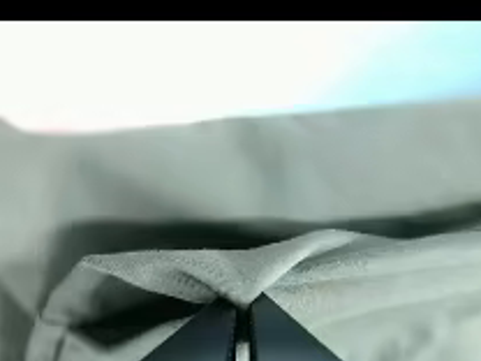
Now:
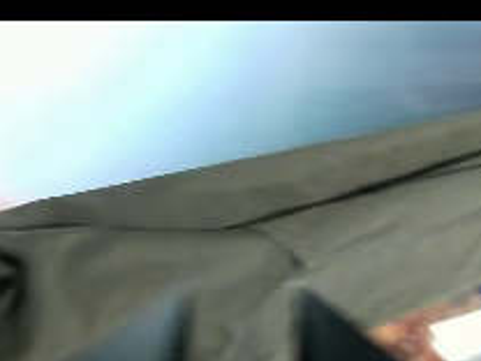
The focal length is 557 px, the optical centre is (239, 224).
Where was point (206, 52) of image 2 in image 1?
out of view
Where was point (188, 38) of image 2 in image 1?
out of view
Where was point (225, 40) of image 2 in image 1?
out of view
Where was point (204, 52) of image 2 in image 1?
out of view
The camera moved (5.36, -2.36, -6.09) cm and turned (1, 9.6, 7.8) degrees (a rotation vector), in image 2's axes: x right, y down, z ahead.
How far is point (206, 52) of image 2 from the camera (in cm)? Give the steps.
In image 1: out of view, so can't triangulate
Depth: about 29.8 cm
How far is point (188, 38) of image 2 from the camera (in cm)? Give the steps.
In image 1: out of view, so can't triangulate
Depth: about 29.2 cm
